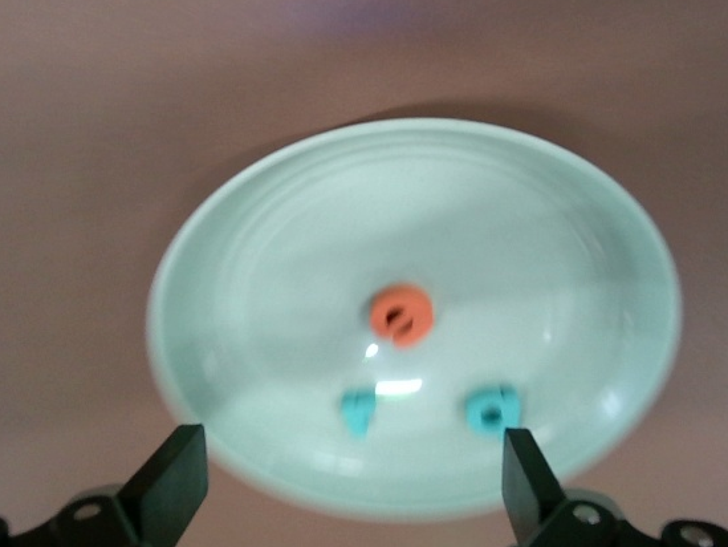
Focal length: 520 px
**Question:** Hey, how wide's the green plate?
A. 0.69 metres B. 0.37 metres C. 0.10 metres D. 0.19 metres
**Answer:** D

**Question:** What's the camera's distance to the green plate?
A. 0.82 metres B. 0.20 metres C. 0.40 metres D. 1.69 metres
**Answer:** B

